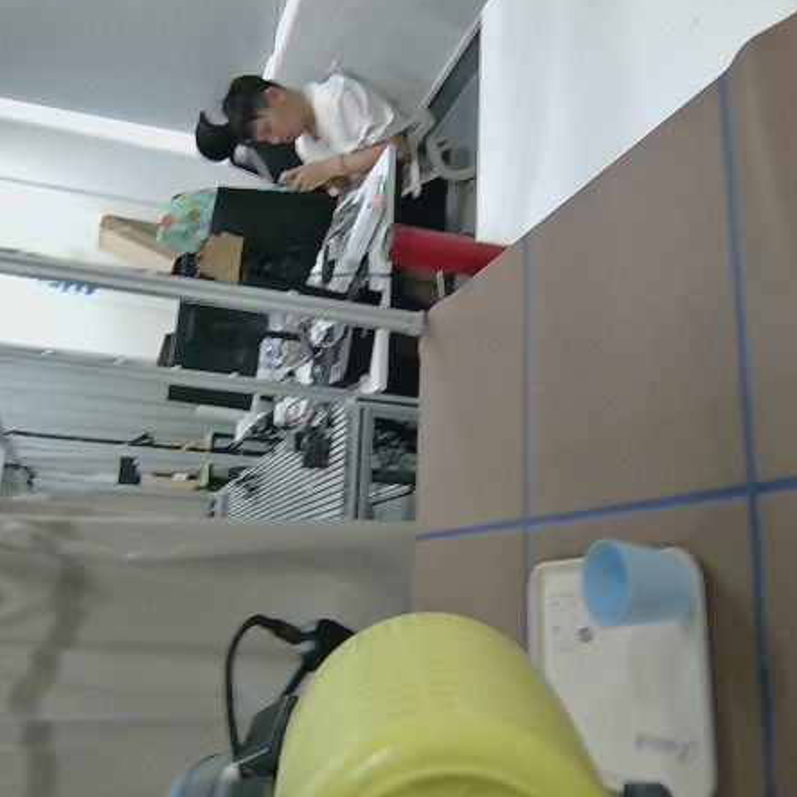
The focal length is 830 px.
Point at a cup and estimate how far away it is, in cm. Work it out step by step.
Pixel: (634, 583)
Edges: (582, 583), (698, 583)
Size in the image = 698 - 582 = 116 px
True size ≈ 10.3 cm
Depth = focal length · true size / size in the image = 830 · 10.3 / 116 = 73.7 cm
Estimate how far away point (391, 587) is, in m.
1.983
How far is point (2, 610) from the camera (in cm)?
175.2
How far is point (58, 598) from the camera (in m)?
1.786
